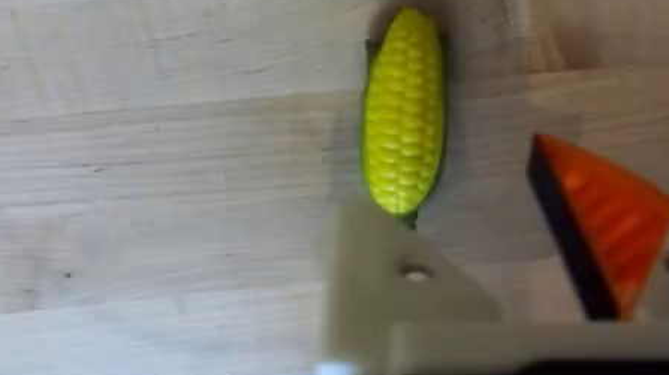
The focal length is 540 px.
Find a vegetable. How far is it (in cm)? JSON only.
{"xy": [403, 108], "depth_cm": 21.3}
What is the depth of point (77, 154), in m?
0.240
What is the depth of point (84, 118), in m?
0.236
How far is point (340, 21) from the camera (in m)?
0.232
